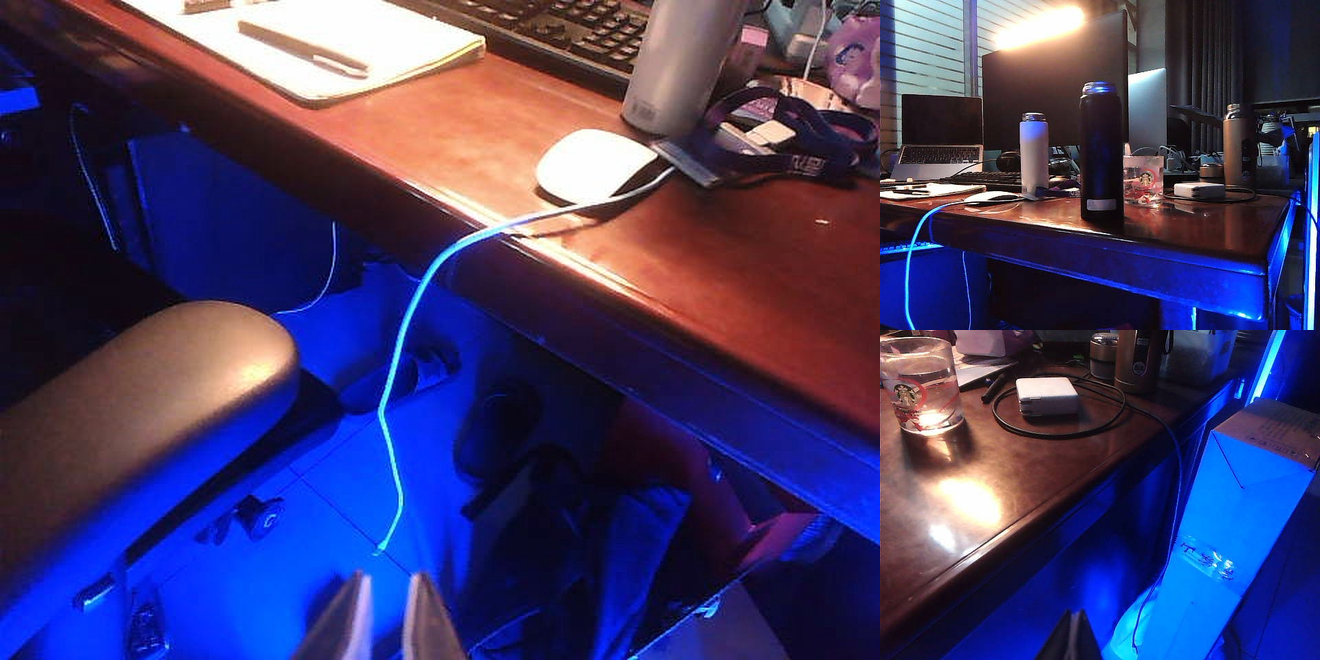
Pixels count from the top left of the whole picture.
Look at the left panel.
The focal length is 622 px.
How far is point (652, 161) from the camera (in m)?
0.459
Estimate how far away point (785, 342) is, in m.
0.333
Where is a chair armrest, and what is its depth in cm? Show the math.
Pixel: (137, 414)
Edge pixels: (47, 383), (160, 516)
Size in the image = √((160 − 47)² + (516 − 383)²) = 175 px
True size ≈ 8.6 cm
Depth = focal length × true size / size in the image = 622 × 8.6 / 175 = 30.6 cm
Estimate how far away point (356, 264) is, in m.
1.459
